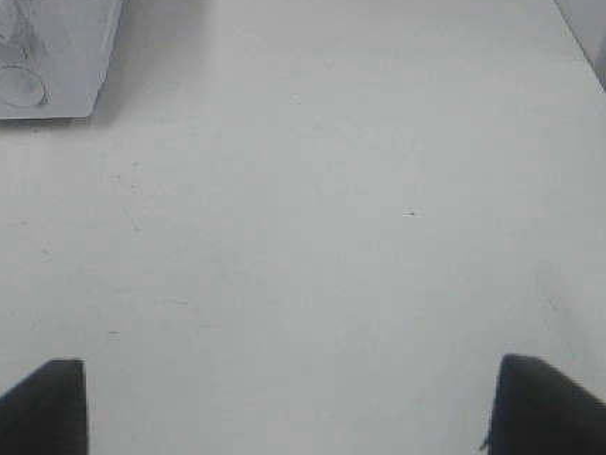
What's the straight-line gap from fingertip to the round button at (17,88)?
44.8 cm
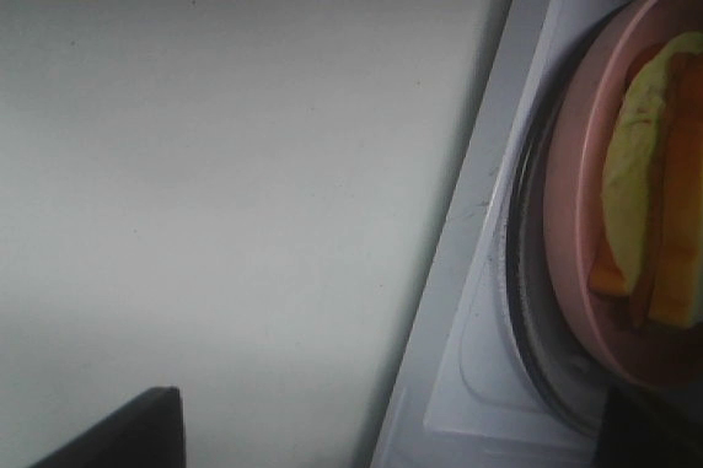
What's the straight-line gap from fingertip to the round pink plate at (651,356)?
25.3 cm
